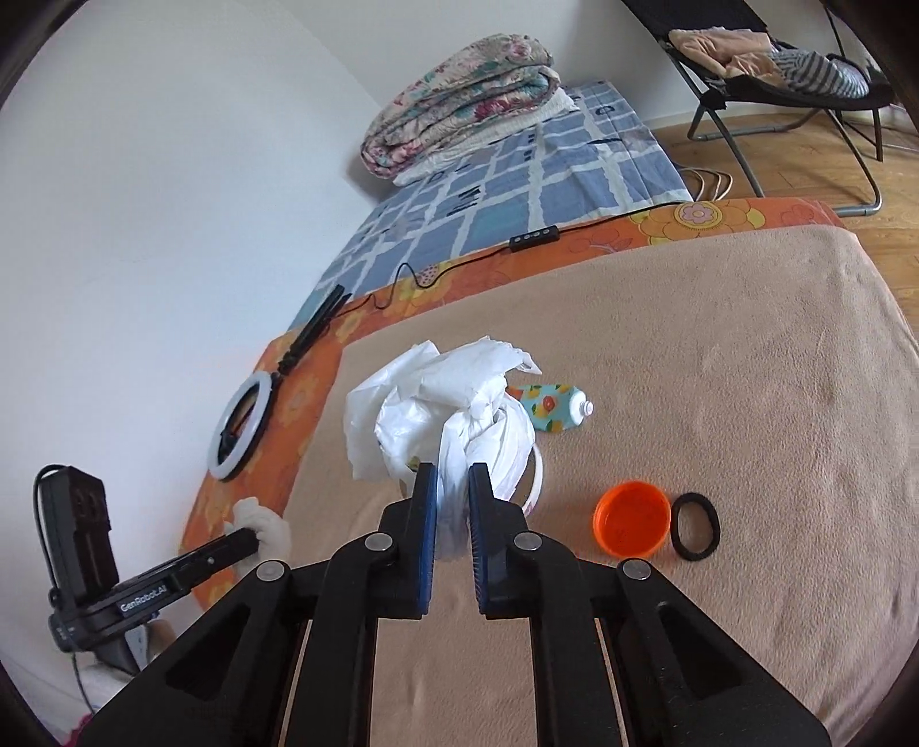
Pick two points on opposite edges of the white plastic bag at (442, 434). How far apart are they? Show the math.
Actual size ≈ 7.5 cm
Endpoints: (399, 480), (522, 351)
Size in the image = sqrt((522 - 399)^2 + (480 - 351)^2) = 178 px
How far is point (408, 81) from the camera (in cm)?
116.1
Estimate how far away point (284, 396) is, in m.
0.579
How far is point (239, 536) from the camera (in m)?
0.188
